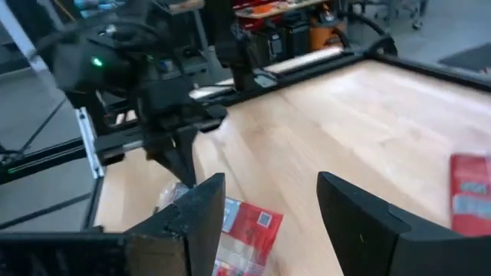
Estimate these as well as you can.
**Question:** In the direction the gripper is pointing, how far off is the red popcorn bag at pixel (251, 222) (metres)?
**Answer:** 0.116 m

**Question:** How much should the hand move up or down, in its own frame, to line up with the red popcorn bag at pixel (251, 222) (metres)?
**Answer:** down by 0.117 m

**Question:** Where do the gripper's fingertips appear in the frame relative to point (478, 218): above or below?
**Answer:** above

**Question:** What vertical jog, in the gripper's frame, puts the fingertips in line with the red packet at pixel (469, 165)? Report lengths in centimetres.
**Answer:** down by 8.8 cm

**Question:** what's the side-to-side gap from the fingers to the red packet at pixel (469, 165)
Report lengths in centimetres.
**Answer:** right by 27.9 cm

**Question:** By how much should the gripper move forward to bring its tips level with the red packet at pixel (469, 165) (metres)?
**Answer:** 0.191 m

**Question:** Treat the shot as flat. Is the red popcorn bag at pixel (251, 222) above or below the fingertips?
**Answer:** below

